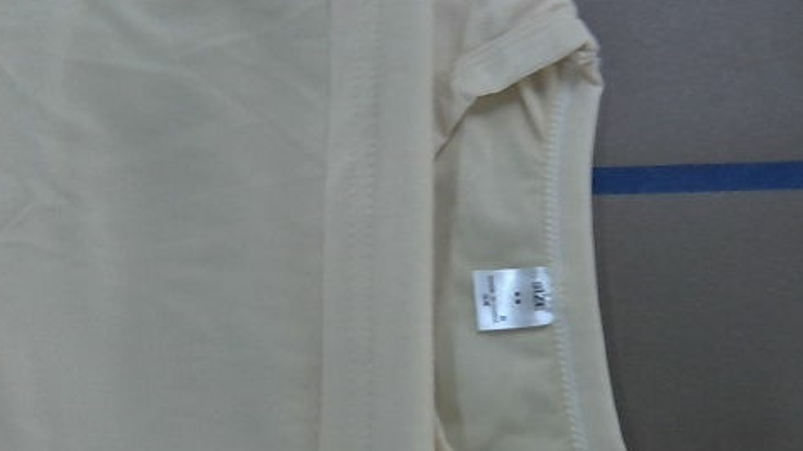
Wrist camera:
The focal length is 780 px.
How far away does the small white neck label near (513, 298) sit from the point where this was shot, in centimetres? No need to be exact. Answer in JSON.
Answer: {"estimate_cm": 26}
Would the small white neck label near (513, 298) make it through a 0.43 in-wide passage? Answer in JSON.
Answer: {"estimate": false}
